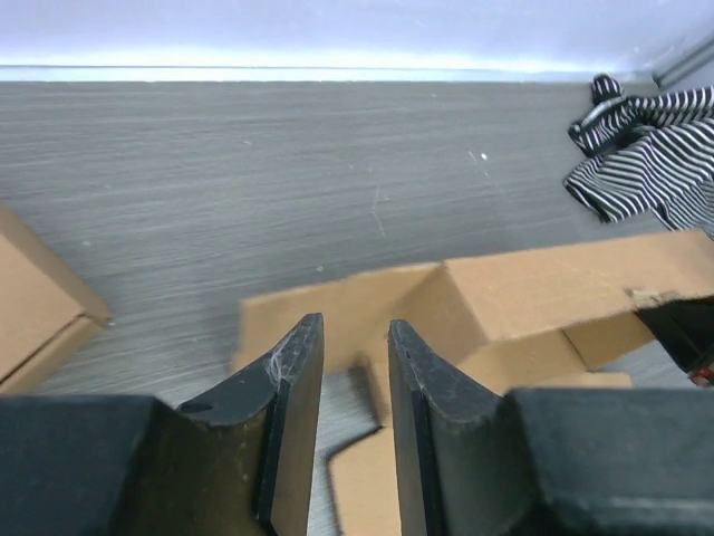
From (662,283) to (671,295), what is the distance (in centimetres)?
1.1

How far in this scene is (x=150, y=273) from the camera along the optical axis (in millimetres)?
375

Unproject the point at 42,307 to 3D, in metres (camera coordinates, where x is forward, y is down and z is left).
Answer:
(0.289, 0.025, 0.210)

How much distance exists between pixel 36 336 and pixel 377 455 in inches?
11.25

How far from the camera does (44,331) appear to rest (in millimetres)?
285

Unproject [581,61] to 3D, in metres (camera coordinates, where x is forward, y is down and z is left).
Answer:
(0.639, -0.307, -0.331)

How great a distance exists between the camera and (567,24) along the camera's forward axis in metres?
0.545

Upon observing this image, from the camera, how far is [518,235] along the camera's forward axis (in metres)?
0.525

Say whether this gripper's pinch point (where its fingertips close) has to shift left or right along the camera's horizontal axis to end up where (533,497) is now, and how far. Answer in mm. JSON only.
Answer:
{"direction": "right", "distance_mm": 18}

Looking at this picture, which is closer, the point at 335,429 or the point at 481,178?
the point at 335,429

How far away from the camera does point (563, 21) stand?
538 millimetres

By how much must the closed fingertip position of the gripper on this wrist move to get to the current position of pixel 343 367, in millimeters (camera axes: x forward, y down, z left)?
(251, 73, 11)

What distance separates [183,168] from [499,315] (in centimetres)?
31.5

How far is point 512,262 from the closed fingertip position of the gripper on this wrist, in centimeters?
17.3

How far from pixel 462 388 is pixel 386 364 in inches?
12.59

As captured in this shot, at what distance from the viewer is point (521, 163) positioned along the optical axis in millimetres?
558

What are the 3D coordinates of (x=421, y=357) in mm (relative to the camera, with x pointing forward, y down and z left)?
(103, 21, -15)

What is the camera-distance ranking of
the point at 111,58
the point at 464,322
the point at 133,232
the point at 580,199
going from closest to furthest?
the point at 464,322 → the point at 133,232 → the point at 111,58 → the point at 580,199

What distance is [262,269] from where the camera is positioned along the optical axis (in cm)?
40.9

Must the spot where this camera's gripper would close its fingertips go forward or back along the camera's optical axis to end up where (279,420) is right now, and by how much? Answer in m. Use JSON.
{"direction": "back", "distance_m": 0.070}

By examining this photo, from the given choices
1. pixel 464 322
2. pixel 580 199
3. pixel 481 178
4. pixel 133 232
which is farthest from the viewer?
pixel 580 199

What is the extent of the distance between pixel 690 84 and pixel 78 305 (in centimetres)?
89.9

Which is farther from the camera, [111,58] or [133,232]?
[111,58]

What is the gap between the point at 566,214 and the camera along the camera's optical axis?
0.561 m

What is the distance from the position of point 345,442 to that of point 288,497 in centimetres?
32.4

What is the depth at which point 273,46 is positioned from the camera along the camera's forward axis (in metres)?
0.458
